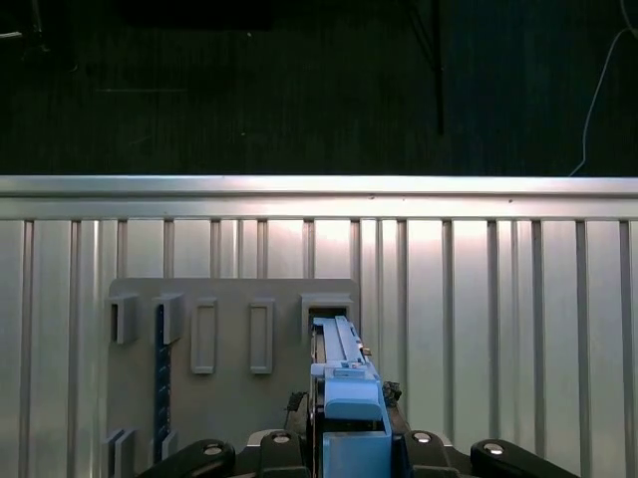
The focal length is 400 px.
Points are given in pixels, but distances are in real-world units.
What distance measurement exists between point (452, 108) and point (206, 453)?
124.0 cm

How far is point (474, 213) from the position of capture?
0.341 meters

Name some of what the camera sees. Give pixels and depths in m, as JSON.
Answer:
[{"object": "disk", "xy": [341, 373], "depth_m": 0.145}, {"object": "plate", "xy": [230, 399], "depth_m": 0.321}]

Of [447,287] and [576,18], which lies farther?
[576,18]

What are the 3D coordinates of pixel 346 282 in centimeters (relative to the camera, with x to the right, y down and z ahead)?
(2.4, 3.1, 32.9)

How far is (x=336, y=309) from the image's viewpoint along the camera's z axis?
30.2cm

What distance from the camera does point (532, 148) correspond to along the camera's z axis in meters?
1.181

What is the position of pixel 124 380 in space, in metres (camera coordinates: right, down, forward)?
(-0.158, 0.112, 0.321)

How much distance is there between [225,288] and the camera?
0.324m

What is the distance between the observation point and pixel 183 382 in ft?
1.051

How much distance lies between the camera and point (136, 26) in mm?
1148

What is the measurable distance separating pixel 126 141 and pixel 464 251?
109.7 centimetres

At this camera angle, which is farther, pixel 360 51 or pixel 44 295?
pixel 360 51

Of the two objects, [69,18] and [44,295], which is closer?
[44,295]

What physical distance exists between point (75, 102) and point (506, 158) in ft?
4.214

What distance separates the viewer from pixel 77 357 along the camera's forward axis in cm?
32.8

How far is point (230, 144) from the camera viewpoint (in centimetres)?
114.8

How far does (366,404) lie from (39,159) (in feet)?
4.387
